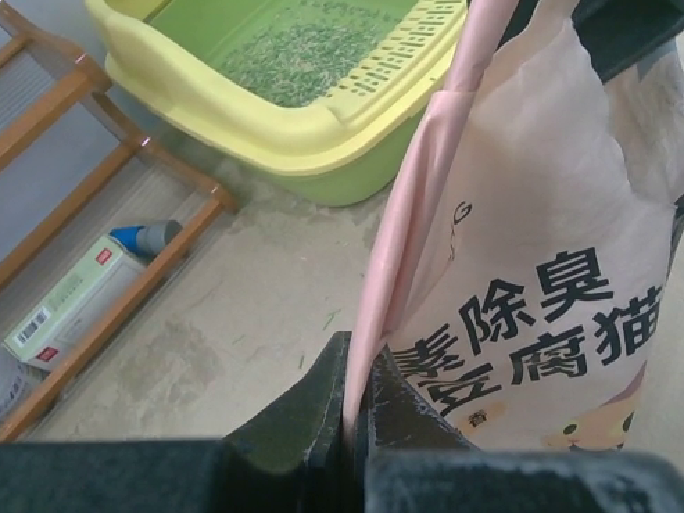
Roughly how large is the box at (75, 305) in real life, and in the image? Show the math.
True span: about 11.1 cm
Opposite edges: (23, 361), (125, 252)
Span in the image = sqrt((125 - 23)^2 + (361 - 252)^2) = 149 px
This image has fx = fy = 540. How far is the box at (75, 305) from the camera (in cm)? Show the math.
Distance from the camera = focal length * true span / span in the image = 540 * 11.1 / 149 = 40.2 cm
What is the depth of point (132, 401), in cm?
42.8
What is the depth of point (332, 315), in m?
0.416
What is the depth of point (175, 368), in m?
0.433
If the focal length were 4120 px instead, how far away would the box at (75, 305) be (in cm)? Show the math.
Distance from the camera = focal length * true span / span in the image = 4120 * 11.1 / 149 = 306.9 cm
